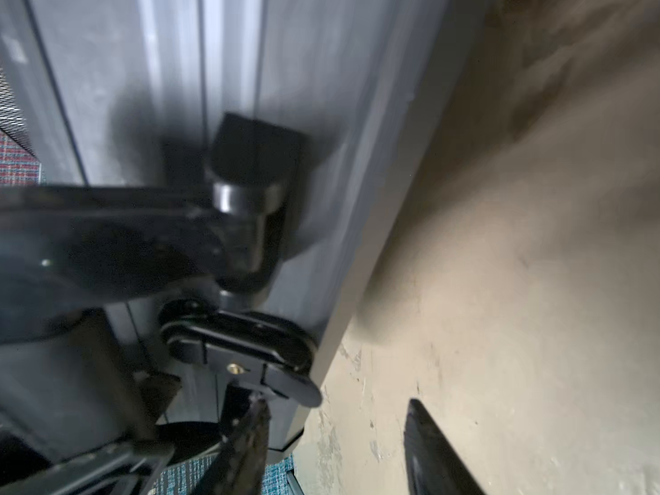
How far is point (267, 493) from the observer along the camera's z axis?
0.653 m

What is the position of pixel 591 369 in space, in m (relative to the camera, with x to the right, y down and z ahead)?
(0.100, 0.043, 0.116)

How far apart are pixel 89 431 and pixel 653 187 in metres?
0.191

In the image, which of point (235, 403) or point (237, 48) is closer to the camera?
point (237, 48)

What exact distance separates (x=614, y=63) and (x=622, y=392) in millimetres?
108

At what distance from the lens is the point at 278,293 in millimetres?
96

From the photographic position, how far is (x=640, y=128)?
3.83 inches

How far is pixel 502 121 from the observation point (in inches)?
5.59

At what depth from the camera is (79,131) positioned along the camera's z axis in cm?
6.9

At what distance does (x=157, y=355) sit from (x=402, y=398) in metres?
0.182

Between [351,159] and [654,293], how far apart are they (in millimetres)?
111

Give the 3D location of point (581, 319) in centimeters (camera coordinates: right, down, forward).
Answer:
(9.9, 2.6, 11.8)

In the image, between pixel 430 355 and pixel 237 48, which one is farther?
pixel 430 355

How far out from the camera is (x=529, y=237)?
0.440 ft

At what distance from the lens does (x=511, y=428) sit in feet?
0.490

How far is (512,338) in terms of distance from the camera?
0.146 m
